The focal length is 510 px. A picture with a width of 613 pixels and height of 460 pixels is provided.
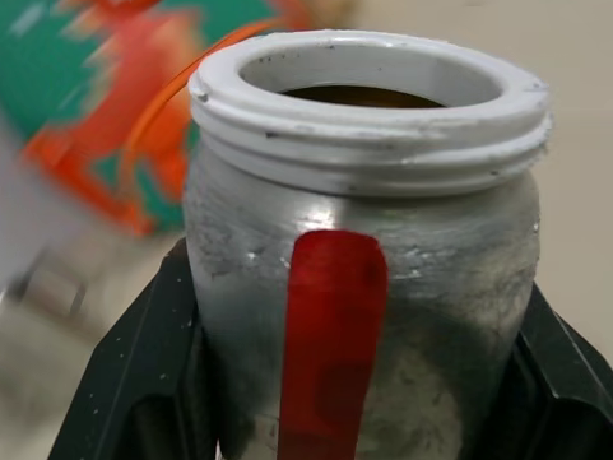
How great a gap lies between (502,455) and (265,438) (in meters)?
0.031

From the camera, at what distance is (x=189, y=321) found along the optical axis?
0.065 meters

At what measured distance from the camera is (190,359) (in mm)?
61

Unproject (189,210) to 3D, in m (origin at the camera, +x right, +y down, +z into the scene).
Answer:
(-0.015, -0.002, 0.063)

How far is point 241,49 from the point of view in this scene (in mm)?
67

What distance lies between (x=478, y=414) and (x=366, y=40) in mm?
53

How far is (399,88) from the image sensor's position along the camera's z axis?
0.072 metres

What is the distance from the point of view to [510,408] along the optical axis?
2.56 inches

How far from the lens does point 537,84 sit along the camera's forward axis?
6.3cm

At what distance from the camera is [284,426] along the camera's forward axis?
0.204 feet

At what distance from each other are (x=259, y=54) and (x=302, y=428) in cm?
4.8

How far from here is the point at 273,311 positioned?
0.056 m

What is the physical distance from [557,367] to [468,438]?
0.015 meters

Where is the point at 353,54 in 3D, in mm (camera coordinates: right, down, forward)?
(7, -25, 71)

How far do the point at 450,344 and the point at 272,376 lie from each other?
0.068ft

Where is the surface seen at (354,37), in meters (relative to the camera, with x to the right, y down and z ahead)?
(0.007, -0.027, 0.071)

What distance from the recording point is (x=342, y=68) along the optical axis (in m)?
0.072

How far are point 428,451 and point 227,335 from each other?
3.0 cm
